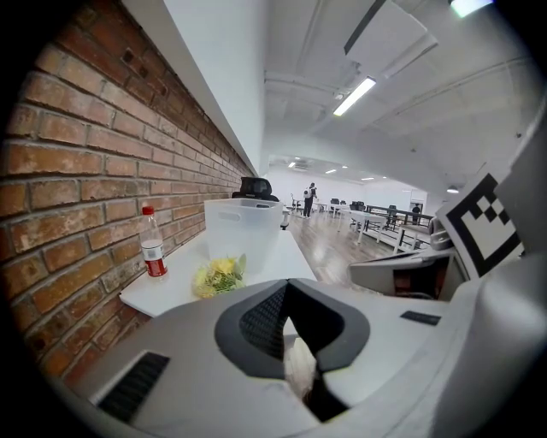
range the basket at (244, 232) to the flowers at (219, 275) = 6.1 in
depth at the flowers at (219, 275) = 11.0 in
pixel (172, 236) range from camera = 17.8 in
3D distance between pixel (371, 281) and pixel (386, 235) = 177.0 in
